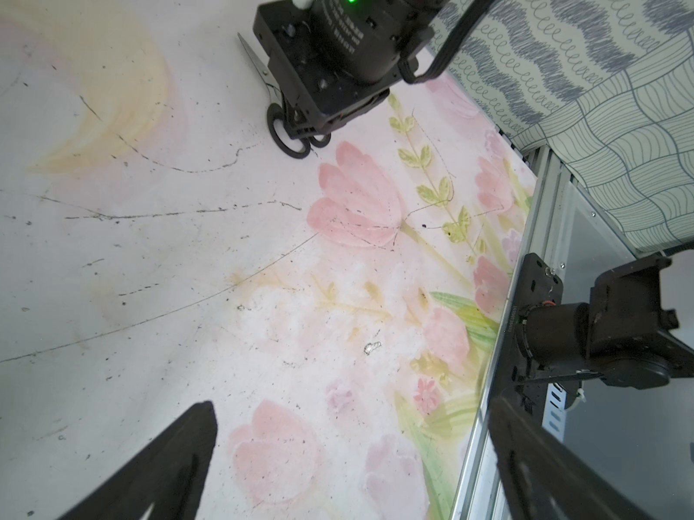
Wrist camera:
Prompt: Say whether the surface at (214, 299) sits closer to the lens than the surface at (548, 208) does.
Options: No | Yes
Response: Yes

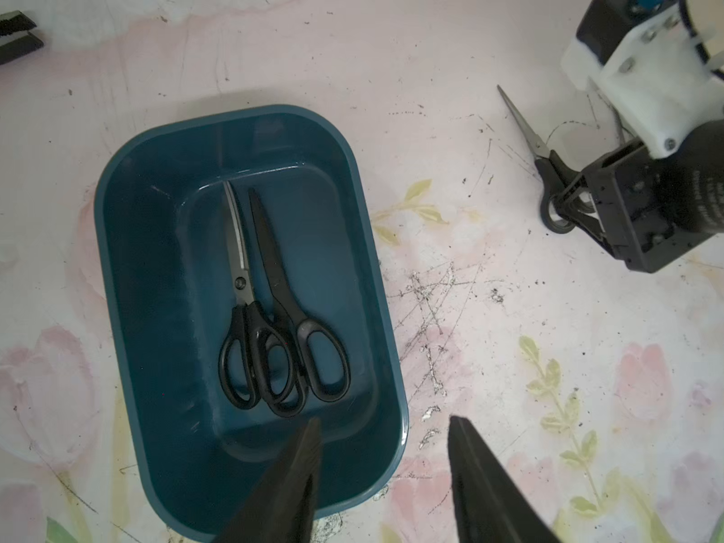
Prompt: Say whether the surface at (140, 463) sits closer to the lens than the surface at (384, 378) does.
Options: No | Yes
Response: Yes

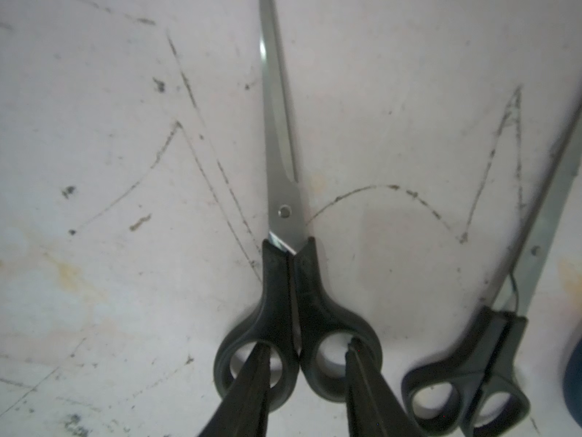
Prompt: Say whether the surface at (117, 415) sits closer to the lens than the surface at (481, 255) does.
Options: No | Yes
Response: No

